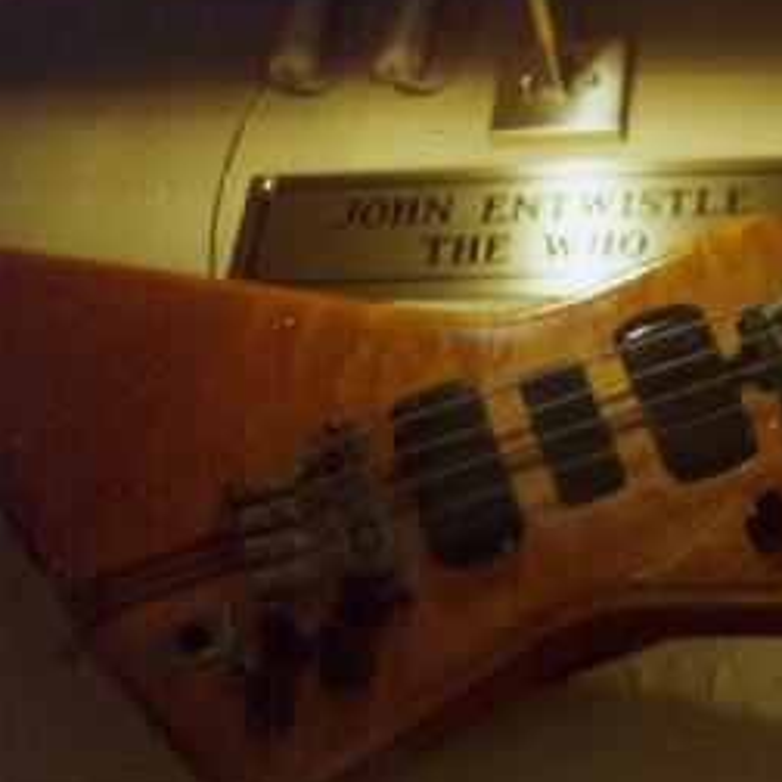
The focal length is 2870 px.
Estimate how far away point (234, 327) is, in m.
1.438
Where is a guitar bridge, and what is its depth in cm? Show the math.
Position in the image: (314, 516)
Edge pixels: (246, 563), (377, 473)
Apparent size = √((377 - 246)² + (563 - 473)²) = 159 px
Physical size ≈ 7.6 cm
Depth = focal length × physical size / apparent size = 2870 × 7.6 / 159 = 137.2 cm
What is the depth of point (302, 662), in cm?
135.3
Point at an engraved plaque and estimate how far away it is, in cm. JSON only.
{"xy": [516, 224], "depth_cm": 163.6}
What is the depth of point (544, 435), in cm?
141.0
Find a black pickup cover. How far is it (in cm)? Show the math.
Position in the image: (457, 476)
Edge pixels: (429, 392), (482, 560)
Apparent size = √((482 - 429)² + (560 - 392)²) = 176 px
Physical size ≈ 8.5 cm
Depth = focal length × physical size / apparent size = 2870 × 8.5 / 176 = 138.6 cm
